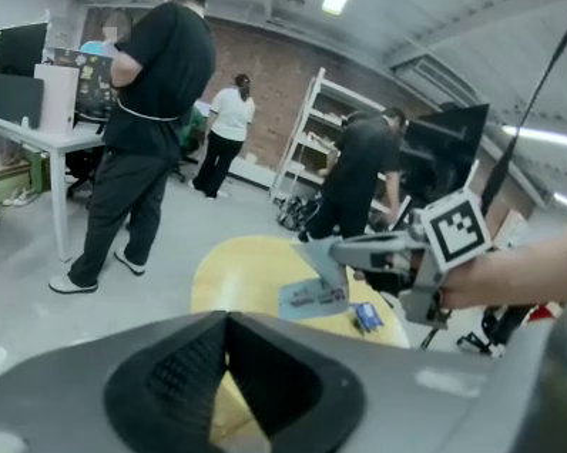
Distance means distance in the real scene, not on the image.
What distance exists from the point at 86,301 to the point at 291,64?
382.9 cm

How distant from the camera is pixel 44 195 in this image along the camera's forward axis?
3.531 feet

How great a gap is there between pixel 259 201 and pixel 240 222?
0.87m

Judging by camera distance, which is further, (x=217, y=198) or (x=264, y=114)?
(x=264, y=114)

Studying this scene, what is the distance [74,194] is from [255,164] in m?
2.71

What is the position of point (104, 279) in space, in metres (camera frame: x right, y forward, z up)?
(-0.988, 0.939, -0.339)

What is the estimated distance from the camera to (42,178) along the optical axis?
104.6 centimetres

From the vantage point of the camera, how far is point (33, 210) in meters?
0.91

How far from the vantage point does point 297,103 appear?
3168mm

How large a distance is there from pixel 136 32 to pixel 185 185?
2.24 meters

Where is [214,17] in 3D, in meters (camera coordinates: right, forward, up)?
(-0.892, 2.427, 3.377)

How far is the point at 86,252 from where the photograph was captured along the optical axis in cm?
72.3

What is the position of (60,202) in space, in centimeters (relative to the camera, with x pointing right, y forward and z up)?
(-107.9, 69.1, 9.3)

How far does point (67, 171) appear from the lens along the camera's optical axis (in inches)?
54.15

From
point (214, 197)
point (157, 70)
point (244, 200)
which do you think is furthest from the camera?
point (244, 200)

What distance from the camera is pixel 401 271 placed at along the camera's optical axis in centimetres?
26.5

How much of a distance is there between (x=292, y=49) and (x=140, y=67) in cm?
332.4

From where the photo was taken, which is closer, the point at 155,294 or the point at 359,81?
the point at 155,294

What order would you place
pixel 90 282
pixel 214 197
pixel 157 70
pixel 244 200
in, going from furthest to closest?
pixel 244 200 > pixel 214 197 > pixel 90 282 > pixel 157 70

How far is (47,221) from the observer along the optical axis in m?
0.94

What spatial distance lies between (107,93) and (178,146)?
1.656 feet

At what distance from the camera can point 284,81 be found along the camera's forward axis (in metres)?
3.01

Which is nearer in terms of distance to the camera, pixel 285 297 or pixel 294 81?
pixel 285 297
